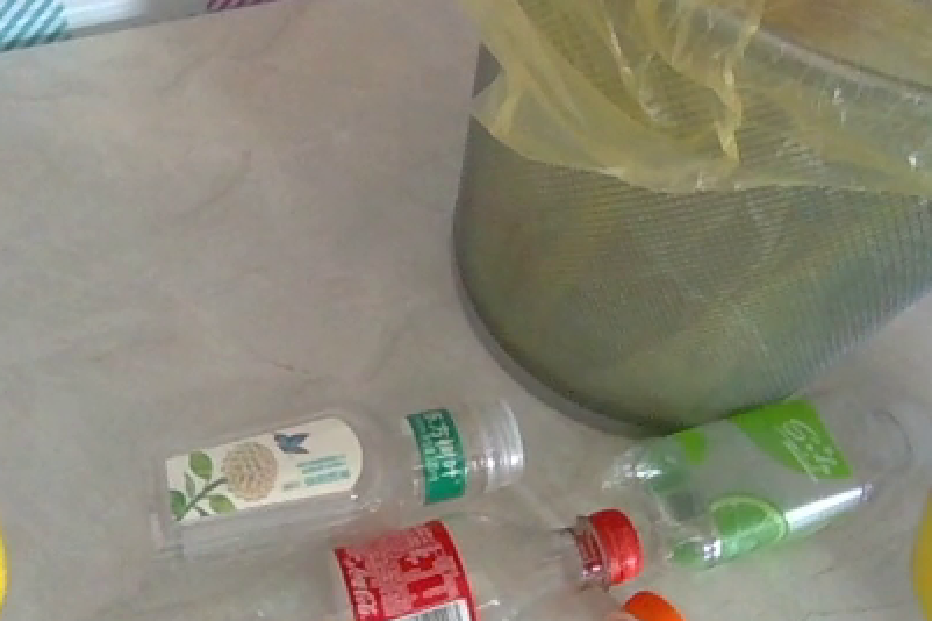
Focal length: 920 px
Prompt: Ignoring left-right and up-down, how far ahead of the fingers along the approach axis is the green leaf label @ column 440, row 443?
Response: 23.8 centimeters.

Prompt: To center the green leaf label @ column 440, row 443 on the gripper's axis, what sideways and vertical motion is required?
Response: Left by 0.4 centimeters / down by 19.9 centimeters.

